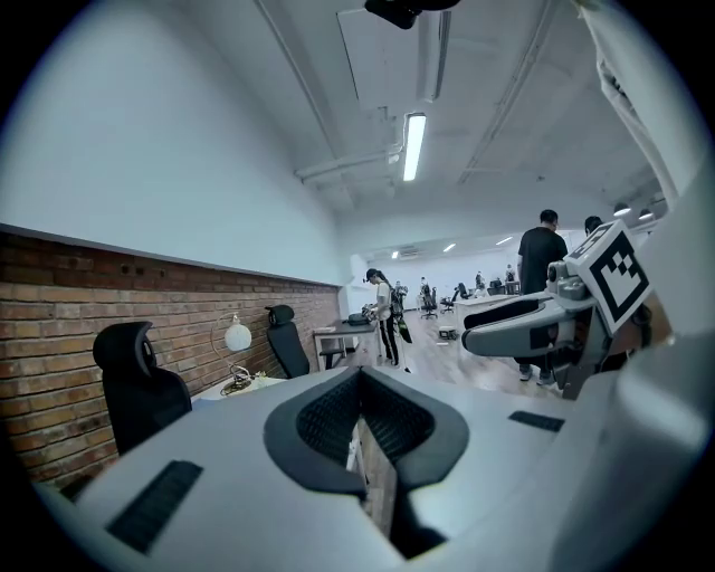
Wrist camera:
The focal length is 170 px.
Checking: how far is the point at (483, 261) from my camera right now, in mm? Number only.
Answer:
4926
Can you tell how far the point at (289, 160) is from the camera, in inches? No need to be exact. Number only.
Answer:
64
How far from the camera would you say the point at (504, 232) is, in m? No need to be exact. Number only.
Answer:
2.91
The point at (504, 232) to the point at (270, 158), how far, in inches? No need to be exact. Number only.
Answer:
169
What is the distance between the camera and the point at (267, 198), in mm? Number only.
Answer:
1260
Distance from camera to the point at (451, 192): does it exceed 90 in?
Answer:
yes
